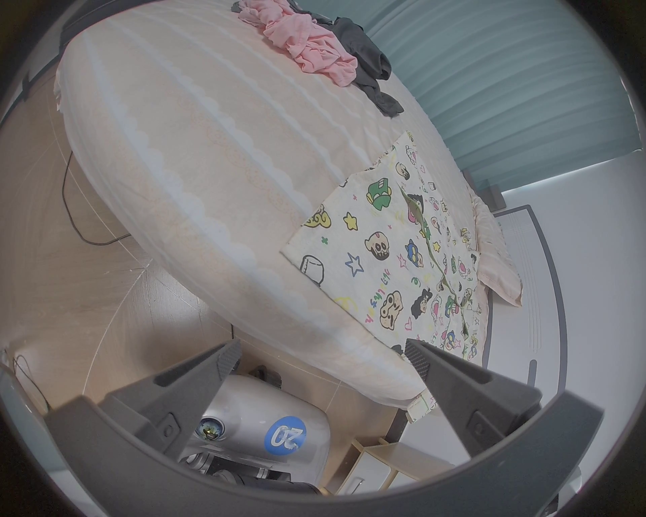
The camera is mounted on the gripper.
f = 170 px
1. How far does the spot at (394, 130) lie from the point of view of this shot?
35 centimeters
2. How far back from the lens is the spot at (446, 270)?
33 centimeters
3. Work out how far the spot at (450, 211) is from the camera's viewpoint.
47 centimeters
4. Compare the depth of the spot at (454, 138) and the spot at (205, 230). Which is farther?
the spot at (454, 138)
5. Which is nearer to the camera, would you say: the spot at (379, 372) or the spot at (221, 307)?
the spot at (221, 307)
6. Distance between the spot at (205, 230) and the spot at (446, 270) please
42 centimeters
